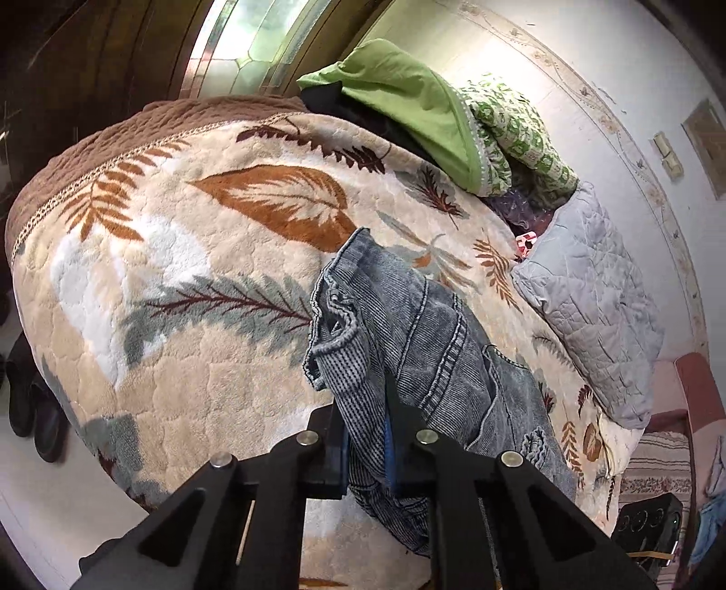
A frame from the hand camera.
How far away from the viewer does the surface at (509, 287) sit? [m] Approx. 0.457 metres.
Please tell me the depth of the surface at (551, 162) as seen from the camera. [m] Approx. 0.447 metres.
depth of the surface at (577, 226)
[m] Approx. 0.469 metres.
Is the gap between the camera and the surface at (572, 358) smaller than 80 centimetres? Yes.
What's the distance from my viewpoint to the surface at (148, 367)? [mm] Approx. 121 millimetres.
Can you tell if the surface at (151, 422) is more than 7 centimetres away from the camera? Yes.
